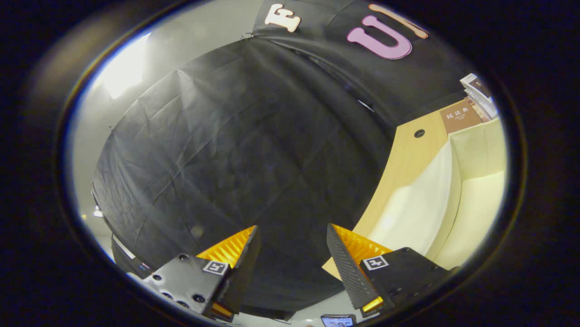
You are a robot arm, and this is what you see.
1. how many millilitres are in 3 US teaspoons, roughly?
About 15 mL, since one US teaspoon is roughly 5 mL.
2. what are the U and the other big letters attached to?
the black cloth
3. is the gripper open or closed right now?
It's open, with a clear gap between the two fingers.
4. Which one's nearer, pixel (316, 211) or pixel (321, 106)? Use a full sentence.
Of pixel (316, 211) and pixel (321, 106), the one in front from the camera's view is pixel (316, 211).
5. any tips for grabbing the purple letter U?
grip one arm by its edges, gently
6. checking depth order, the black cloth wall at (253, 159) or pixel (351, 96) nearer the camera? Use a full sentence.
Comparing the black cloth wall at (253, 159) and pixel (351, 96), the smaller distance from the camera belongs to the black cloth wall at (253, 159).
